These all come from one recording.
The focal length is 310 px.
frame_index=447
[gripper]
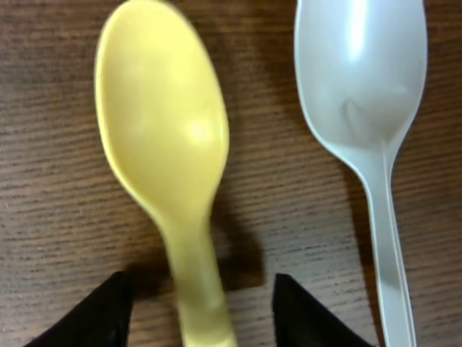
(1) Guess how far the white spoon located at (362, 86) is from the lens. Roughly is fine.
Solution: Around 9 centimetres
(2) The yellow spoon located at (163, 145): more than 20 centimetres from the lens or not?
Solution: No
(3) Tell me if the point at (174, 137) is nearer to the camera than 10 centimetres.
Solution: Yes
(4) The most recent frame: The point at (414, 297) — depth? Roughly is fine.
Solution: Around 12 centimetres
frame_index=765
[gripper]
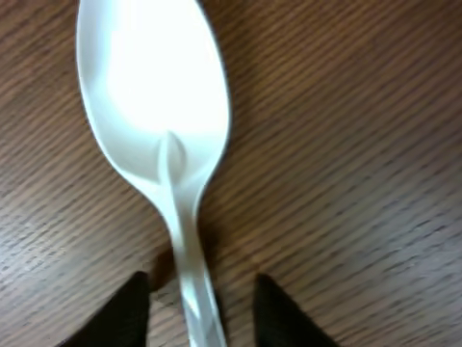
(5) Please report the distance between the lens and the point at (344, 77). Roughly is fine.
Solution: Around 9 centimetres
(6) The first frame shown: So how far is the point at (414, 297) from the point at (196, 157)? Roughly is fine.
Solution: Around 10 centimetres
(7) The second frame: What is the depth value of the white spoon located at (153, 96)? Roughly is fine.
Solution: Around 8 centimetres
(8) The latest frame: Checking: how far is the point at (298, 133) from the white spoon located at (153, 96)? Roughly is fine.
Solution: Around 4 centimetres
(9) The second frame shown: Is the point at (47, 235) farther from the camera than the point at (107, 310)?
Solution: Yes
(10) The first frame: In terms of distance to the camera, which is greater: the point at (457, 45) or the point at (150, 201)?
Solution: The point at (457, 45)
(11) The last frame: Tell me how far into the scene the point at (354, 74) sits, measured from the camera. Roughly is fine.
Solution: Around 9 centimetres
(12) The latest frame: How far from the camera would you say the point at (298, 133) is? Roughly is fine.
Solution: Around 9 centimetres
